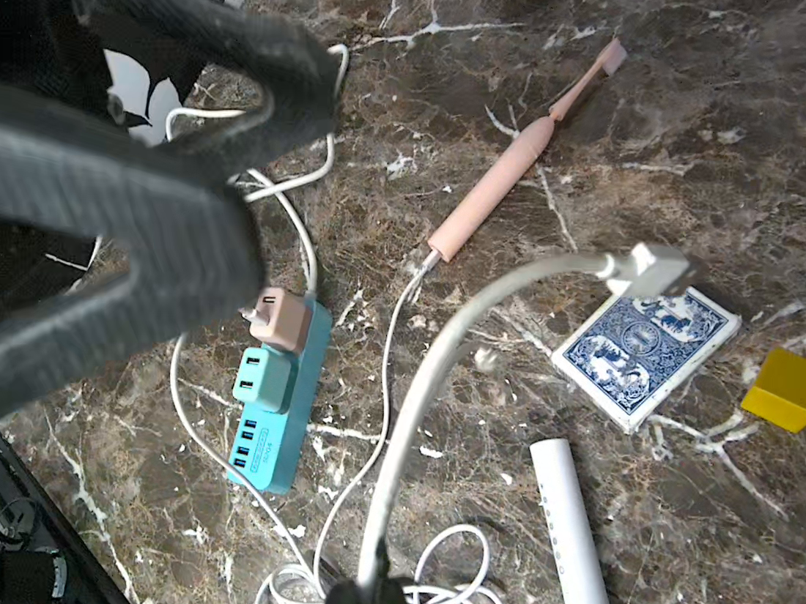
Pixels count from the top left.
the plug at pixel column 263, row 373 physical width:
4.2 cm.
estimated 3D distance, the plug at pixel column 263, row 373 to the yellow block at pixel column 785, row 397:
32.3 cm.
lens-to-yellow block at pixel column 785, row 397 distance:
26.5 cm.
